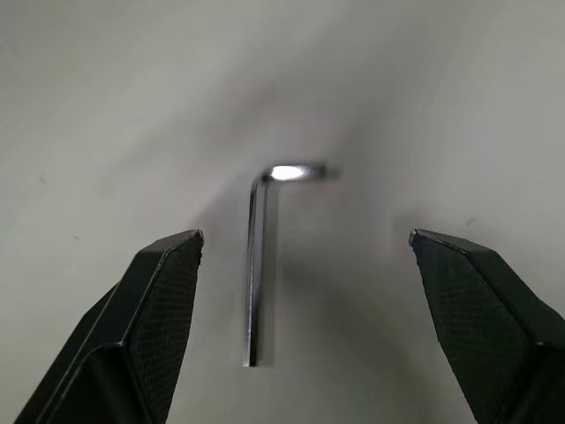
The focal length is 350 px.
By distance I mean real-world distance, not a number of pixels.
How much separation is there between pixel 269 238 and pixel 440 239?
0.055 meters

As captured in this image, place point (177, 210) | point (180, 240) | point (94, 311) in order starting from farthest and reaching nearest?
point (177, 210) > point (180, 240) > point (94, 311)

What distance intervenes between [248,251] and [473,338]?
0.071m

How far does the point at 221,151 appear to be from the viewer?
0.435ft

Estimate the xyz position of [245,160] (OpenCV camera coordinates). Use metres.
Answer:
(-0.012, -0.019, 0.130)

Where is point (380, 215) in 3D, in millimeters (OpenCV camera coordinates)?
(35, 1, 118)

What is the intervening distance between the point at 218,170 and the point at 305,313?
0.196 feet

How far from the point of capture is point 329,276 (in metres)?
0.114

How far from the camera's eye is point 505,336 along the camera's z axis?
62 millimetres

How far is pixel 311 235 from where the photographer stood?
11.9cm

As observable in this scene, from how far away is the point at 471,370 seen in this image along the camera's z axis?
0.234ft

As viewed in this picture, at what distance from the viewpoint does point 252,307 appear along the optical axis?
0.372 feet

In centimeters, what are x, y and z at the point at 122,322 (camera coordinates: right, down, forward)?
(-2.7, 1.9, 6.0)

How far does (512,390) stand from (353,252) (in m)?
0.060

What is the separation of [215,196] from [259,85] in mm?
49

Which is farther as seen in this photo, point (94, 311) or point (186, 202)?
point (186, 202)

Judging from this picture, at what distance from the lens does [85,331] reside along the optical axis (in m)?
0.059

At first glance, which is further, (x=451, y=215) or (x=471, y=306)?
(x=451, y=215)

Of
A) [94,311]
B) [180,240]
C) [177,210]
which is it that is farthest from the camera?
[177,210]

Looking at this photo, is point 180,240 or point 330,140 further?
point 330,140

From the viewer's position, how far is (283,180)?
12.6cm

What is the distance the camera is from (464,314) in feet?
0.242
